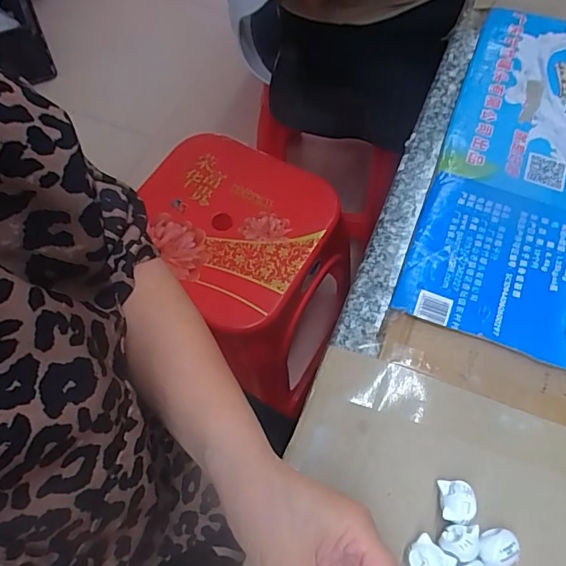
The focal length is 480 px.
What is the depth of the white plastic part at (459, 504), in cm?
30.4
